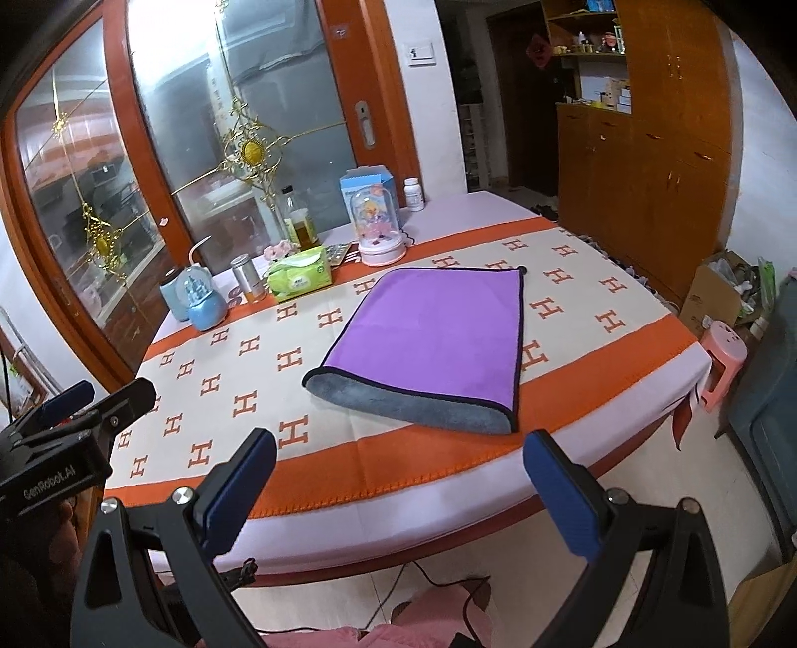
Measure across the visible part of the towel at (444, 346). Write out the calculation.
Actual span ≈ 29.7 cm
Edges: (335, 341), (522, 351)
Apparent span = √((522 − 335)² + (351 − 341)²) = 187 px
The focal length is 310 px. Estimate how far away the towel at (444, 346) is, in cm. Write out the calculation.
Depth = focal length × actual span / apparent span = 310 × 29.7 / 187 = 49.2 cm
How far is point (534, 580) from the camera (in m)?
0.693
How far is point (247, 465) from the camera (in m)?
0.086
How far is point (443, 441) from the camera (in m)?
0.349
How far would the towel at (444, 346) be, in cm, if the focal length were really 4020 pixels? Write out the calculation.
Depth = focal length × actual span / apparent span = 4020 × 29.7 / 187 = 638.5 cm
